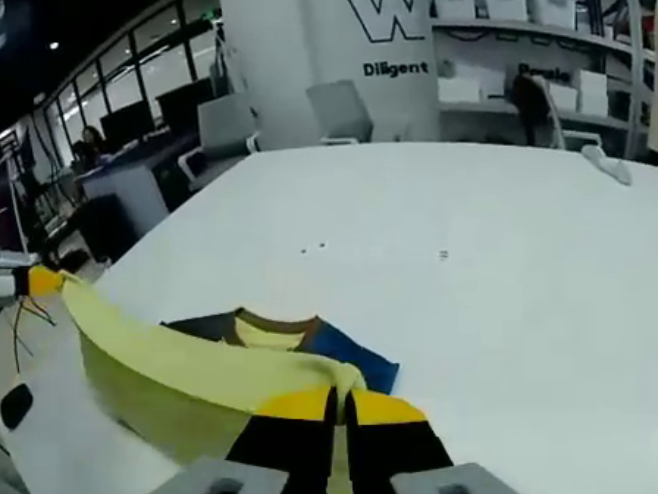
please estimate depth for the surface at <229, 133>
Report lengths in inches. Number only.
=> 82.5
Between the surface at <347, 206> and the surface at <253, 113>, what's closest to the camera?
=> surface at <347, 206>
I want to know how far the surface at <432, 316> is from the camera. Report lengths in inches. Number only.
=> 14.0
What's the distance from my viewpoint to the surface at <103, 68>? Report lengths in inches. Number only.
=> 123.3
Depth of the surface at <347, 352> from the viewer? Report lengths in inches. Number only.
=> 13.0
